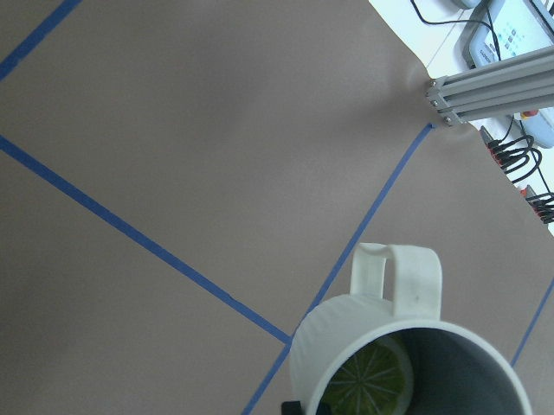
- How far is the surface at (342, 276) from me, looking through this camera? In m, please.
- Around 0.511 m
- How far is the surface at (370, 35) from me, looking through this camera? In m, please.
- Around 0.513 m
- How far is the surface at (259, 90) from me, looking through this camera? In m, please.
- Around 0.451 m
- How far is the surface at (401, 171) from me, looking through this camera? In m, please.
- Around 0.545 m
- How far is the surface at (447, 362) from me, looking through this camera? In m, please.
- Around 0.206 m
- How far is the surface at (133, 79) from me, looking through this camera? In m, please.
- Around 0.393 m
